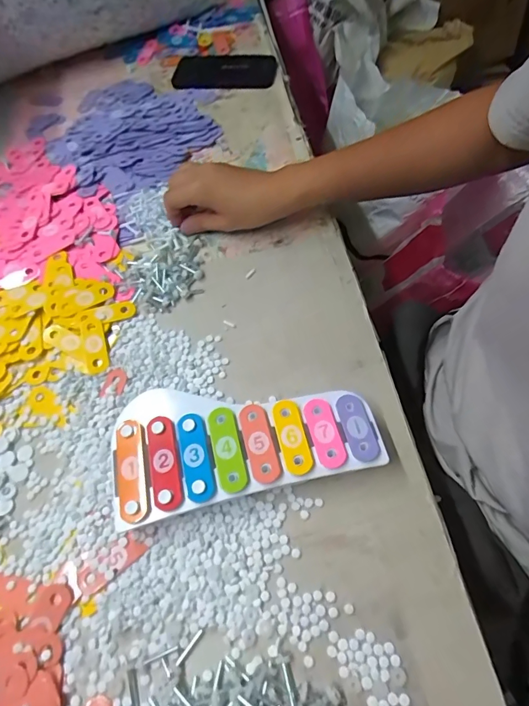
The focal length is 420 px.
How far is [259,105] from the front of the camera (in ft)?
2.130

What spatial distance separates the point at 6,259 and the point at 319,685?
1.775 feet

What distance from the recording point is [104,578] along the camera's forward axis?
34.1cm

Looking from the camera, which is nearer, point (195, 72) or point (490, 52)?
point (195, 72)

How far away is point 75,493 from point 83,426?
6.3 centimetres

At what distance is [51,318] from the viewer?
1.493 feet

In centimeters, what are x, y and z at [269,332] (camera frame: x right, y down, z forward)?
(0.5, -2.2, 44.7)

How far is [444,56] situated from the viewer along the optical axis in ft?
3.627

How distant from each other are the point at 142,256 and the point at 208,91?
0.357m

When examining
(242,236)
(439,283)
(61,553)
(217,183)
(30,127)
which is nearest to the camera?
(61,553)

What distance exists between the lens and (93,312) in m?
0.459

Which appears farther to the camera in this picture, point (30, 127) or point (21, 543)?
point (30, 127)

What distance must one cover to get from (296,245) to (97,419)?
0.955 feet

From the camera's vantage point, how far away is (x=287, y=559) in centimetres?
34.0

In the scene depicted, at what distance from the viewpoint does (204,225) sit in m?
0.505

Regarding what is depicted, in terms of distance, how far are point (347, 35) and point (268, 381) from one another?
1.018 m

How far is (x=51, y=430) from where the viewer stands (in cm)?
41.1

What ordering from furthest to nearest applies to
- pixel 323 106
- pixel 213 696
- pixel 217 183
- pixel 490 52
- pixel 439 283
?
pixel 490 52 → pixel 323 106 → pixel 439 283 → pixel 217 183 → pixel 213 696

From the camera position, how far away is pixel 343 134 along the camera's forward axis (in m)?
0.824

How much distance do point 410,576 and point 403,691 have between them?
7.5 cm

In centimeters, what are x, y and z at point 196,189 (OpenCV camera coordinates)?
(-7.4, -18.0, 45.8)

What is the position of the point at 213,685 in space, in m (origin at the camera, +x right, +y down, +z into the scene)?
(-0.037, 0.244, 0.306)

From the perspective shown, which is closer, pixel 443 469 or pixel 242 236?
pixel 443 469
